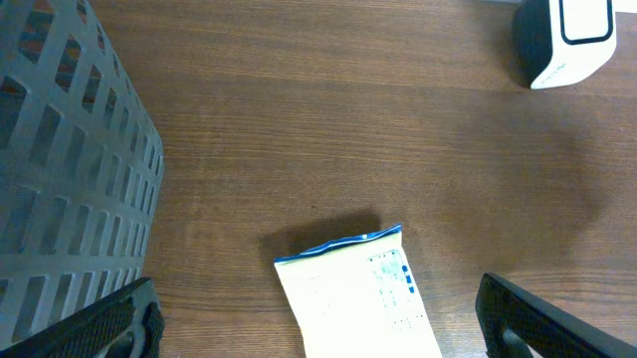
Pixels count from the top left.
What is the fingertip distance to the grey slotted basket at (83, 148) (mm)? 174 millimeters
